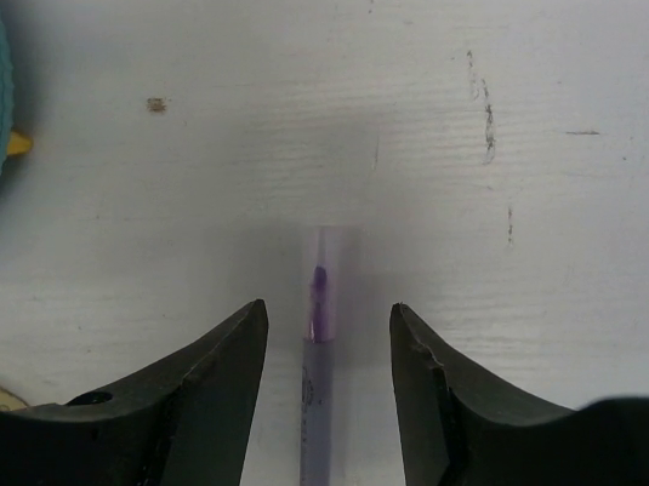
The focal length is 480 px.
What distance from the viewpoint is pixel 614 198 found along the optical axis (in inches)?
6.23

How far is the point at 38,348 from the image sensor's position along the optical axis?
18.2 centimetres

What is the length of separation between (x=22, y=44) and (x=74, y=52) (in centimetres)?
1.7

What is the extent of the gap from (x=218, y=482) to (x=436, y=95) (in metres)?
0.13

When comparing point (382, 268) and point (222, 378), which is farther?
point (382, 268)

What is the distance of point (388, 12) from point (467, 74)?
0.03 metres

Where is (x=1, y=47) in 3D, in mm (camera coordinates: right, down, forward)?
(-93, -56, 143)

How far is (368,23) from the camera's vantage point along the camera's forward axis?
0.16 meters

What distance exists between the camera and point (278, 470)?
18.3 cm

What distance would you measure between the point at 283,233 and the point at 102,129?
71 mm

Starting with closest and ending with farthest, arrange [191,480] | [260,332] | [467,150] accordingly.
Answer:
[191,480], [260,332], [467,150]

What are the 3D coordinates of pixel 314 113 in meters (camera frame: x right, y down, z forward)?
(-0.003, -0.043, 0.161)

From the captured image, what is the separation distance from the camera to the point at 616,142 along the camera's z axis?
156 millimetres

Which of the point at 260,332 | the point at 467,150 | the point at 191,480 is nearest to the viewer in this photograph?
the point at 191,480

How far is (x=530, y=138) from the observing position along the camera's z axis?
157mm

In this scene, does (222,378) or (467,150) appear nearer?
(222,378)

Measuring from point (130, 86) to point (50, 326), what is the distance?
0.305ft

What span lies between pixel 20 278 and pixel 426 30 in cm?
16.8

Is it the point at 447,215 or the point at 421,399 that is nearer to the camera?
the point at 421,399

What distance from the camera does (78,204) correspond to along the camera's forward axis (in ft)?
0.56

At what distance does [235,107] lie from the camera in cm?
16.3

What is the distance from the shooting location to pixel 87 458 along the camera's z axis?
5.0cm

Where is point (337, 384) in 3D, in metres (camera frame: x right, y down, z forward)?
(0.005, 0.053, 0.175)
